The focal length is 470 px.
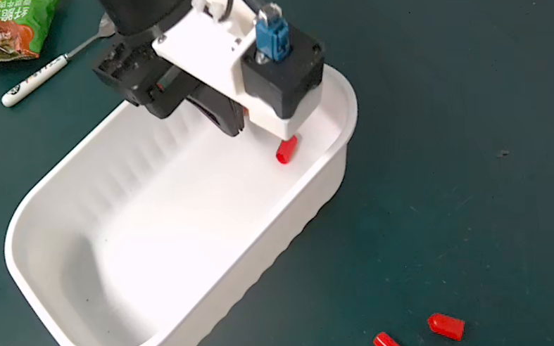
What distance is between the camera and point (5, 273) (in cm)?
37.5

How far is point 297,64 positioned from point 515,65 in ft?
0.884

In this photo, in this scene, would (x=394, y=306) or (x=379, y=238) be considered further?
(x=379, y=238)

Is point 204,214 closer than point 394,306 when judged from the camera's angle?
No

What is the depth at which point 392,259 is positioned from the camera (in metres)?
0.344

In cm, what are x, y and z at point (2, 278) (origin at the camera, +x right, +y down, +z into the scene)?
(-24.0, 8.5, 37.2)

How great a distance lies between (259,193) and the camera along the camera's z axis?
15.34 inches

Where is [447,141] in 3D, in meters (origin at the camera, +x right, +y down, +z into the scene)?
(0.124, -0.019, 0.399)

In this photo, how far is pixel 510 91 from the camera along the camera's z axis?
42.1cm

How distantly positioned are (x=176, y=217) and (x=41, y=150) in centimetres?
18.5

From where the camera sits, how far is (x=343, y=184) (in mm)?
387

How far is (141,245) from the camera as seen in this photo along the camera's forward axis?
37.2 cm

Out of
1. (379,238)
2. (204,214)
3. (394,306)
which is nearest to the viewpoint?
(394,306)

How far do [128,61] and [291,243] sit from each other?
0.171 m

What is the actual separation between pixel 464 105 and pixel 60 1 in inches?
19.91

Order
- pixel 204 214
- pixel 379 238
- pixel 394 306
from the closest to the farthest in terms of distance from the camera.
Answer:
1. pixel 394 306
2. pixel 379 238
3. pixel 204 214

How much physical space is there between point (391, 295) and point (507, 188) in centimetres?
11.1

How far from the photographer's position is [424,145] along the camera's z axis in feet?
1.310

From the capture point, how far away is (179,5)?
252 mm

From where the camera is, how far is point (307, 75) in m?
0.233

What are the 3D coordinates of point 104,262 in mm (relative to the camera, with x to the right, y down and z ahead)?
(-141, 68, 366)

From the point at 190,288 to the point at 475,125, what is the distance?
0.806 ft
